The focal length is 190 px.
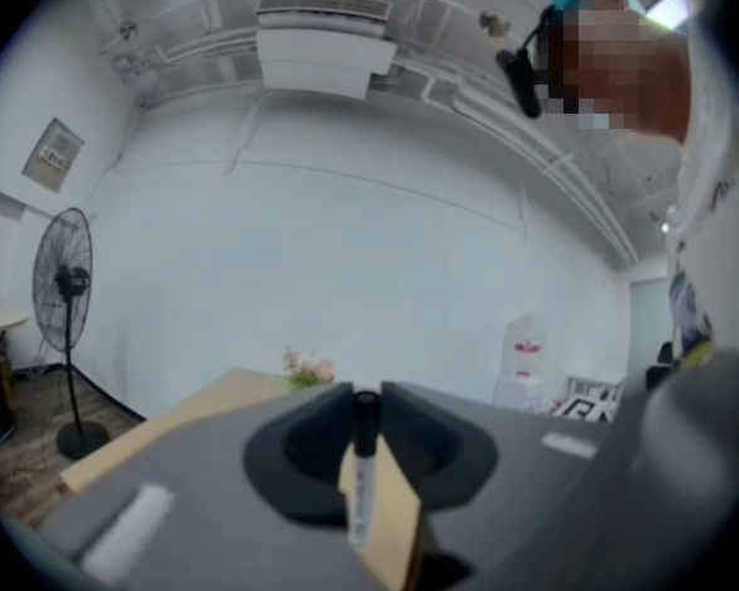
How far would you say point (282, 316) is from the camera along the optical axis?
3.452 feet

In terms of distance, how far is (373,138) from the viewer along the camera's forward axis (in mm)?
1326

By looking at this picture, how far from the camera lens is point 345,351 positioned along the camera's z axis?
110.9 centimetres

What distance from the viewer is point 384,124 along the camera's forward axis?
1.372 metres

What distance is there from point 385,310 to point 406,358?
1.109 ft

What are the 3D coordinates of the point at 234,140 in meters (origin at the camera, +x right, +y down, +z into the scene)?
(-1.081, -1.244, 1.059)

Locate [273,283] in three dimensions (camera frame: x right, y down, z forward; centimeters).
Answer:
(-57.3, -7.0, 106.0)

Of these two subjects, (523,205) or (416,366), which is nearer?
(416,366)

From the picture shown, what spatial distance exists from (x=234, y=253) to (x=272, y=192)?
48.5cm

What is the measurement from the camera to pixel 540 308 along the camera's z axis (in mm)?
1532

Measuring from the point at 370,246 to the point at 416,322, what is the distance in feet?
1.889

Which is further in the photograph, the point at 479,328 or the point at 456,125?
the point at 456,125

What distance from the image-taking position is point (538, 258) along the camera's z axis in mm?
1597

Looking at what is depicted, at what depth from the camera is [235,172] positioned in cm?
106.0

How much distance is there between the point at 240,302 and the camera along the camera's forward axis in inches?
39.68

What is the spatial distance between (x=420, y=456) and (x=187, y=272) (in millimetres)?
1501

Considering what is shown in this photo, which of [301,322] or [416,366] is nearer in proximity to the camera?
[301,322]
